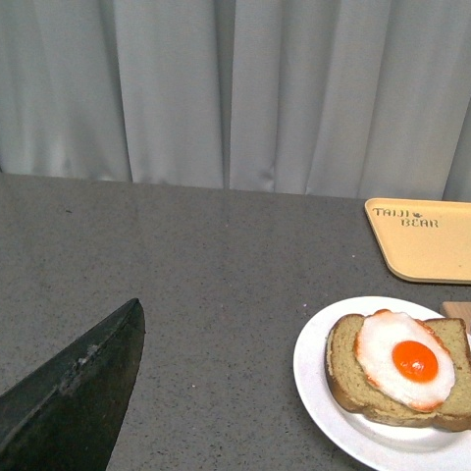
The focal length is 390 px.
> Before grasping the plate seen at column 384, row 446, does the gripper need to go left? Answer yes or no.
no
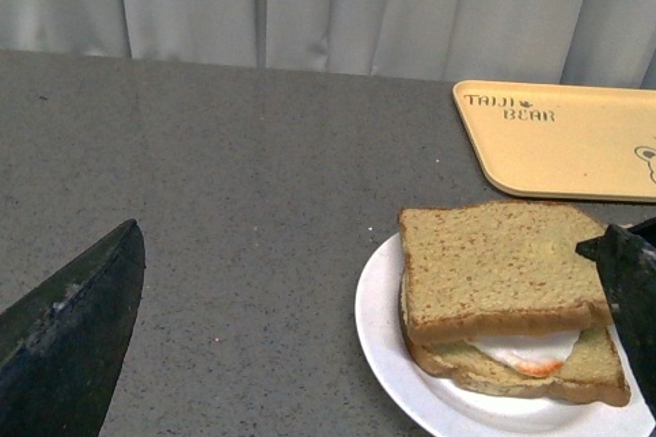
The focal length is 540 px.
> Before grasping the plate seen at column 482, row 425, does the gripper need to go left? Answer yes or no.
no
